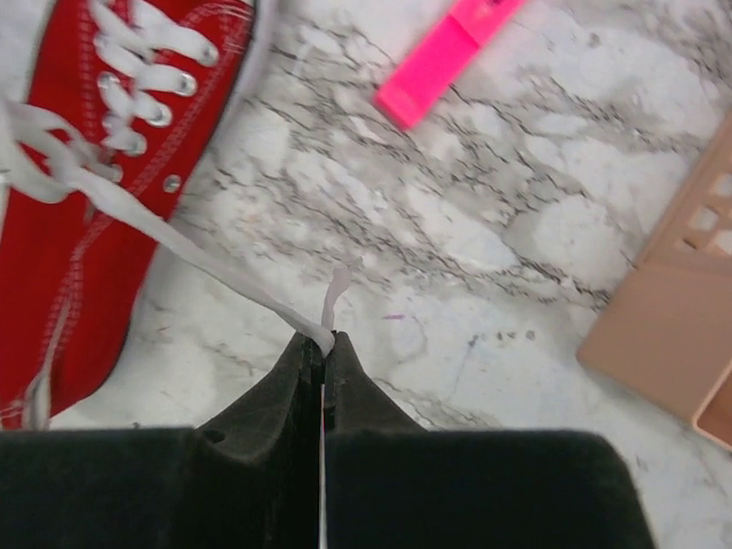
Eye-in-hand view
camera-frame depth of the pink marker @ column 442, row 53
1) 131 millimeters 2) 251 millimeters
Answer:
2
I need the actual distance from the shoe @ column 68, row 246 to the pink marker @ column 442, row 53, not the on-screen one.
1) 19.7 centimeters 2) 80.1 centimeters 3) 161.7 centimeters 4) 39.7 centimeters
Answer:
1
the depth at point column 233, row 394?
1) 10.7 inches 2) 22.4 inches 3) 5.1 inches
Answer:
1
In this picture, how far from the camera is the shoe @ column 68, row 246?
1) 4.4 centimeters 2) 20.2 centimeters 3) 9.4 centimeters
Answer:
2
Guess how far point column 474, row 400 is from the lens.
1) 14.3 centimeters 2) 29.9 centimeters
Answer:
2
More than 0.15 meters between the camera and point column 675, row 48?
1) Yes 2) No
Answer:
1
